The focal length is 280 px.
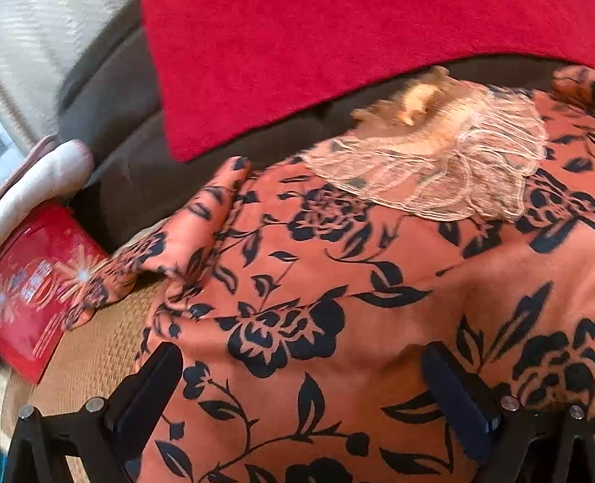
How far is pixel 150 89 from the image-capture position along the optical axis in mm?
402

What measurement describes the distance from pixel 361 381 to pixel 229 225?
168 mm

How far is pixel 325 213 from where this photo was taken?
202mm

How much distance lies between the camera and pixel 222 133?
361 mm

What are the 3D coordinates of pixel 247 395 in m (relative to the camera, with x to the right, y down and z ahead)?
(-0.026, 0.079, 0.128)

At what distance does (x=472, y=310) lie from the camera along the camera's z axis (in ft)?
0.34

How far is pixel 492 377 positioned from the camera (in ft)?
0.27

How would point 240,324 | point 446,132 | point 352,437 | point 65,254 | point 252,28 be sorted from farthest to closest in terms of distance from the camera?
point 65,254 > point 252,28 > point 446,132 > point 240,324 > point 352,437

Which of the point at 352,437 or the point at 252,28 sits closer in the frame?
the point at 352,437

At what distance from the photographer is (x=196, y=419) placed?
0.420ft

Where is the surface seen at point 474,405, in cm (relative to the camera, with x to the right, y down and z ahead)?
(5.3, 4.7, 6.0)

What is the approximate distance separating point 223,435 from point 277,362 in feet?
0.17

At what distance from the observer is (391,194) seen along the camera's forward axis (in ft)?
0.60

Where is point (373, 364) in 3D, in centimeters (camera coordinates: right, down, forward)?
(3.3, 5.2, 11.0)

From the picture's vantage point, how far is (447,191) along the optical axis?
0.16m

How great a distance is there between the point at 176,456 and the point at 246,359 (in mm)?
76

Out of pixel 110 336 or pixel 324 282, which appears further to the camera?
pixel 110 336

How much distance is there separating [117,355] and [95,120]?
1.756 feet

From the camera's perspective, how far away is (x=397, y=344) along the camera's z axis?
10.9 centimetres

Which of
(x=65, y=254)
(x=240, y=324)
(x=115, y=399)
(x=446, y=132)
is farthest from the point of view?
(x=65, y=254)

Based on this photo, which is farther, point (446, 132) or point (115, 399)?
point (446, 132)

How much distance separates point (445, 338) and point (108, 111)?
65.5cm

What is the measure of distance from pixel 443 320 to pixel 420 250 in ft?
0.16
